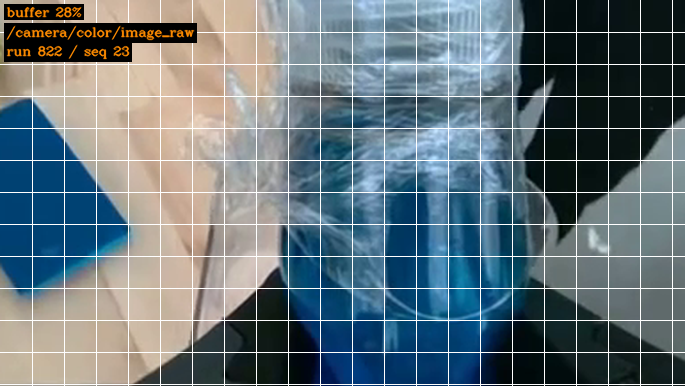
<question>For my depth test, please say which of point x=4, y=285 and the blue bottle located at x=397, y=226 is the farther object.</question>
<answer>Point x=4, y=285.</answer>
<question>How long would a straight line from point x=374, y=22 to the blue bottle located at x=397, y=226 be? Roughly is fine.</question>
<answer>1 inch.</answer>
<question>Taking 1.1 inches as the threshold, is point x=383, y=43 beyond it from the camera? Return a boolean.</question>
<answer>True</answer>
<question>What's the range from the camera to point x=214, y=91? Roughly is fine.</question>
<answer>16 inches.</answer>
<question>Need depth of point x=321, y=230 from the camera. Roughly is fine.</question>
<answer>3 inches.</answer>
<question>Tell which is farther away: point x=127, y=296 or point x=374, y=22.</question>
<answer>Point x=127, y=296.</answer>
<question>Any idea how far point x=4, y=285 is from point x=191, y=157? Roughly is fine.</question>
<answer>5 inches.</answer>
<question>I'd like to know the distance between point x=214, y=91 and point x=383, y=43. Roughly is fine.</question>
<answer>14 inches.</answer>
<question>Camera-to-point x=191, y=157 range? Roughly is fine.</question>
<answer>14 inches.</answer>
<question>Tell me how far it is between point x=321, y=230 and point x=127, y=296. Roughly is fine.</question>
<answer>11 inches.</answer>
